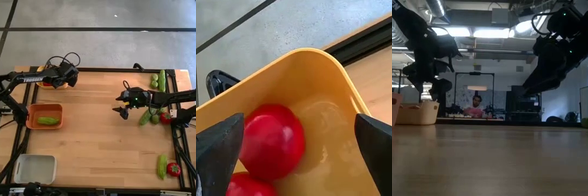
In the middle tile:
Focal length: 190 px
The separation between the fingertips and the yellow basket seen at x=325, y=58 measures 0.065 m.
